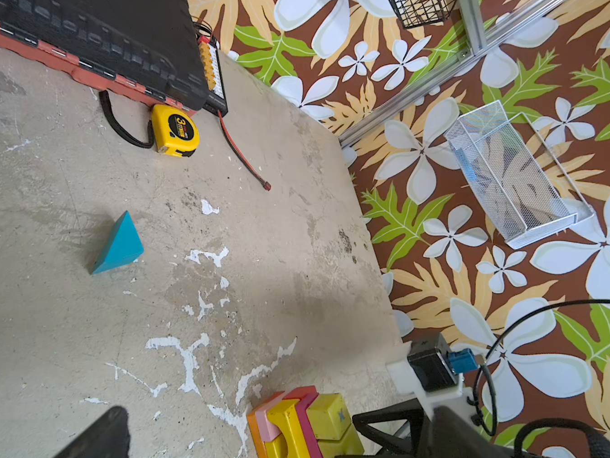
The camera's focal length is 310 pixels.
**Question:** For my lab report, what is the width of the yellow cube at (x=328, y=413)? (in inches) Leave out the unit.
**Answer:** 1.5

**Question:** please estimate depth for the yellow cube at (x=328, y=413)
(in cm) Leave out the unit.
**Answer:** 29.3

